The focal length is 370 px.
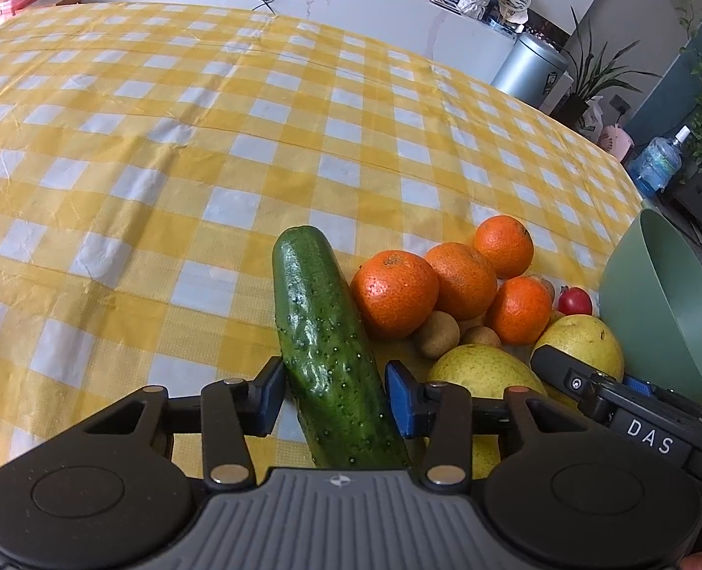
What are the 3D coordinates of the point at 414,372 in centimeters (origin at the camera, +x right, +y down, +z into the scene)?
(3.3, 4.6, 18.9)

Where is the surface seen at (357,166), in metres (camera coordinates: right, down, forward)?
(0.005, -0.088, 0.266)

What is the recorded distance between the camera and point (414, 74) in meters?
0.401

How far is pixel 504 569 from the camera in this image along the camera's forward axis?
0.122 feet

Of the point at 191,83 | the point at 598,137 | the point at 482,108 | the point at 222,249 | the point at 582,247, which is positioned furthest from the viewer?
the point at 598,137

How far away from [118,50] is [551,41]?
82.89 inches

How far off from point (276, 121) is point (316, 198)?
8.6 cm

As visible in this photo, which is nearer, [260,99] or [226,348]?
[226,348]

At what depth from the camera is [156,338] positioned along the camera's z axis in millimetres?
158

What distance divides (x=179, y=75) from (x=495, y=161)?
0.319m

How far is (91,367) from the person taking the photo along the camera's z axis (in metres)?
0.138

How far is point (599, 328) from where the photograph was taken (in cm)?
17.7

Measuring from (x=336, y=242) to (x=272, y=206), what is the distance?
0.046m

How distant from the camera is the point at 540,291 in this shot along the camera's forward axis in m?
0.202

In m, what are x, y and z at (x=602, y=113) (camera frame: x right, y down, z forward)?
(1.543, -1.027, 1.670)

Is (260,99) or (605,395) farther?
(260,99)

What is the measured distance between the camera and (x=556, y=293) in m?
0.269

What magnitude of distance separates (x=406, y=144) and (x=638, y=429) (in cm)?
27.6

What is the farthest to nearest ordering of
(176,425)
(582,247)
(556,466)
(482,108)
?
(482,108), (582,247), (176,425), (556,466)

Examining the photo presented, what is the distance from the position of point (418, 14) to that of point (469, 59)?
0.329m

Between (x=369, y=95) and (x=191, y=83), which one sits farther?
(x=369, y=95)

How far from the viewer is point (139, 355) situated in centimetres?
15.0

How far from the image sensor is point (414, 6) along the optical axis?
4.096 feet
